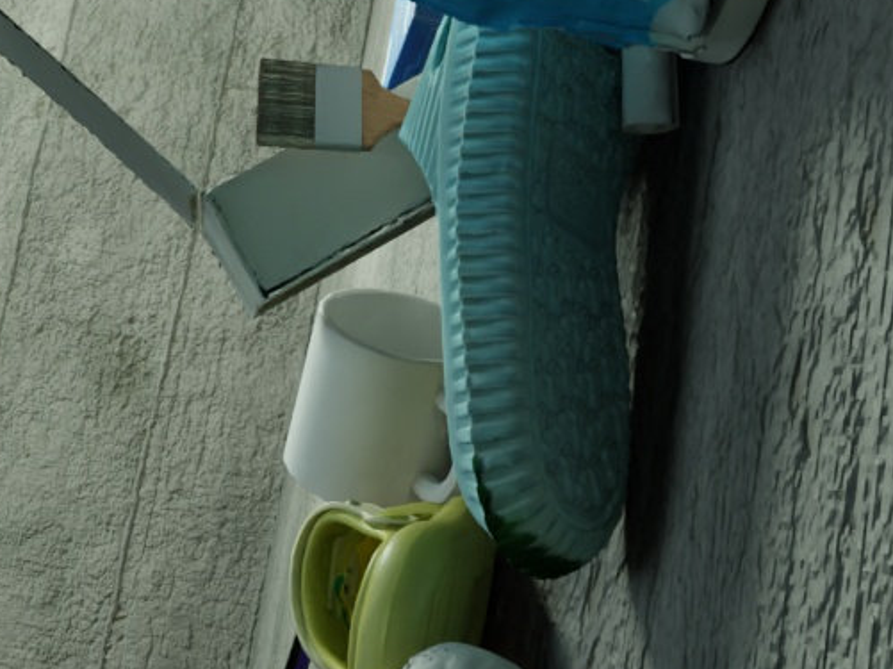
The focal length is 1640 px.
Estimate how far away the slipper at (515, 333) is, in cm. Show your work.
Edge pixels: (529, 31), (522, 571)
Physical span across the view ~ 18.3 cm
Apparent span = sqrt((529 - 522)**2 + (571 - 31)**2) = 540 px
Distance = focal length * physical span / apparent span = 1640 * 18.3 / 540 = 55.6 cm
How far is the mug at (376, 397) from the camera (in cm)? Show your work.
Edge pixels: (365, 289), (365, 505)
Physical span across the view ~ 11.4 cm
Apparent span = 505 - 289 = 216 px
Distance = focal length * physical span / apparent span = 1640 * 11.4 / 216 = 86.6 cm
